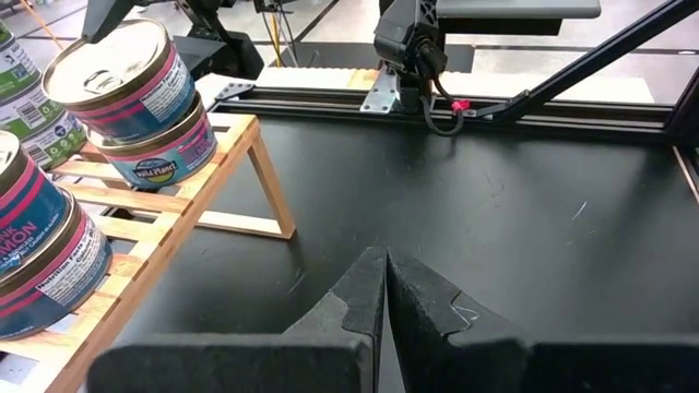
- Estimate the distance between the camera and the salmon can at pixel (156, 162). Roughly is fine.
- Approximately 10 inches.
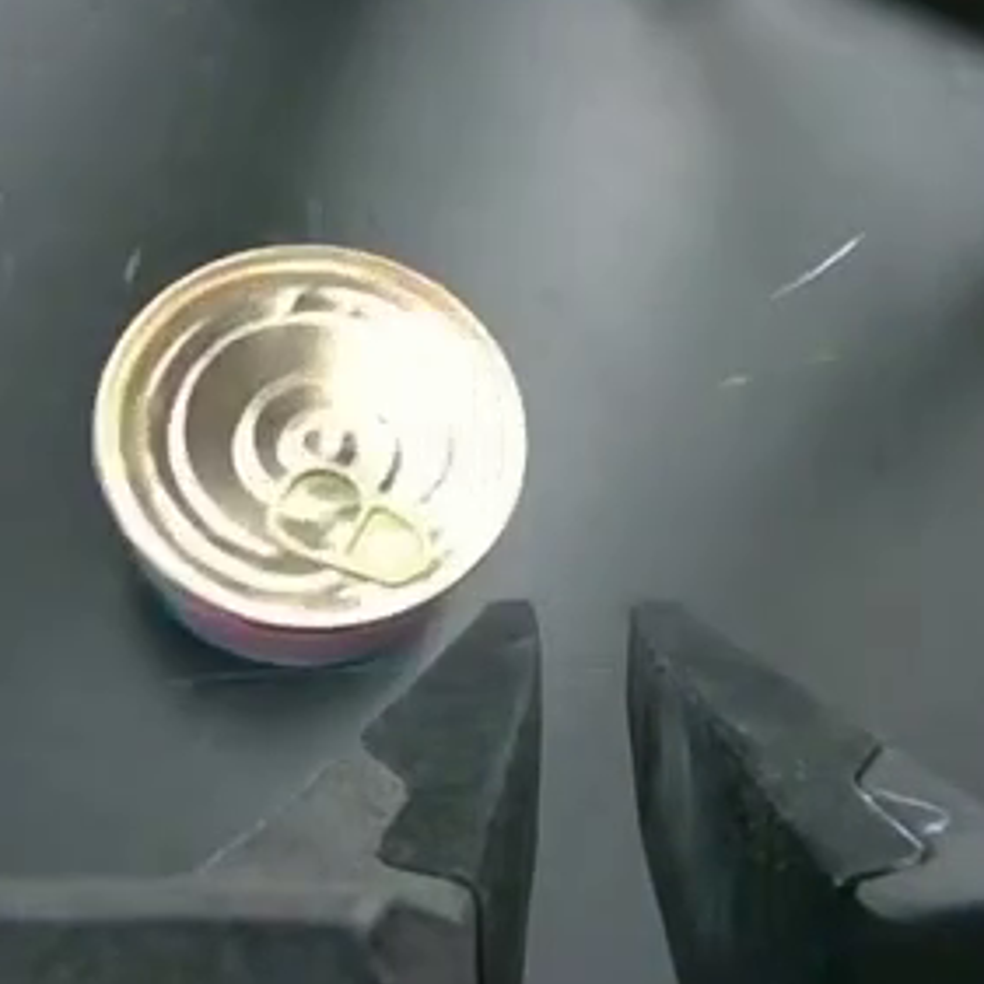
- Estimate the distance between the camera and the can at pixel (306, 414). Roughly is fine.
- Approximately 9 inches.
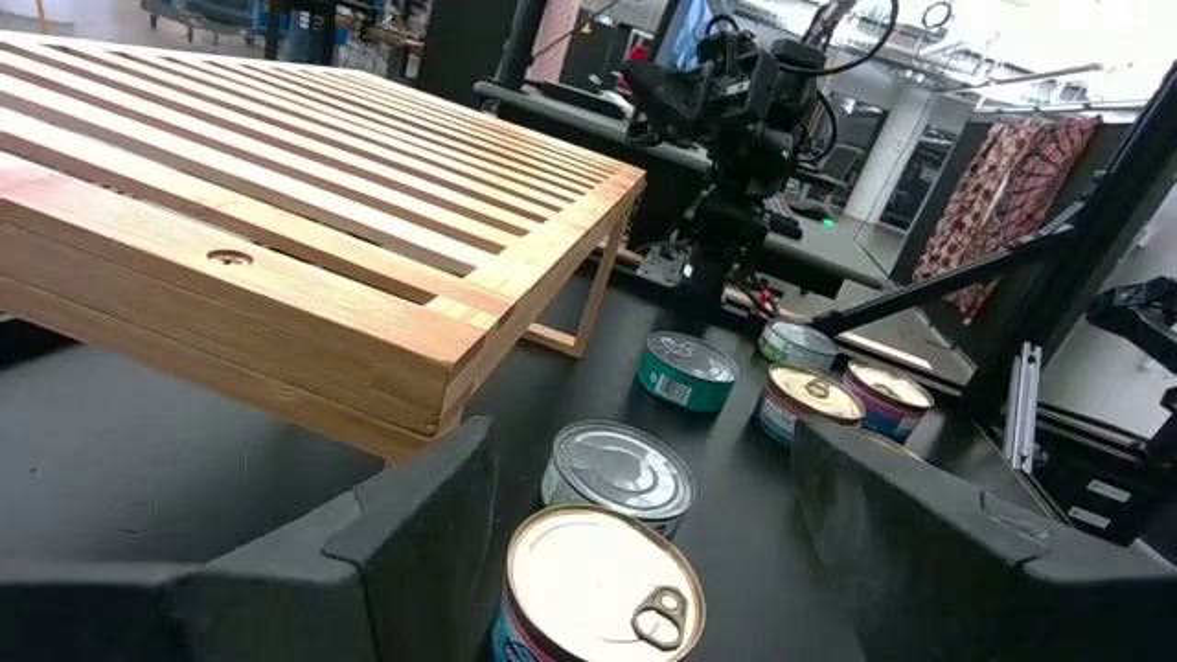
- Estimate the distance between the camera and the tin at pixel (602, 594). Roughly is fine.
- Approximately 8 inches.
